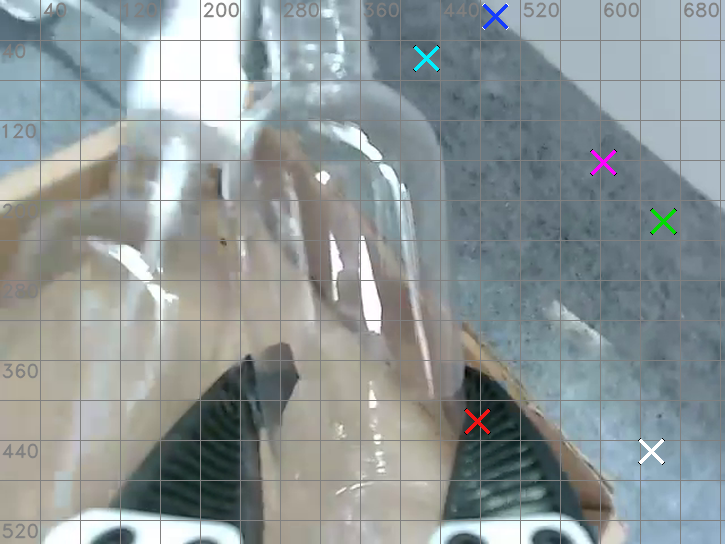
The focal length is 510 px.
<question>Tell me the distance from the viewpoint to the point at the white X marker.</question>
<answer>approximately 18.9 cm</answer>
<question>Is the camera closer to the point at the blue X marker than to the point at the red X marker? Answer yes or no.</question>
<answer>no</answer>
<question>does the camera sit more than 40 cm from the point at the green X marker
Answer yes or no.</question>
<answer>no</answer>
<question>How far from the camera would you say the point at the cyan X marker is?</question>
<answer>approximately 21.0 cm</answer>
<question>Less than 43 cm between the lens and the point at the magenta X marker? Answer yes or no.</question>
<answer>yes</answer>
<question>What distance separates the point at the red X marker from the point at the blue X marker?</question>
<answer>approximately 19.3 cm</answer>
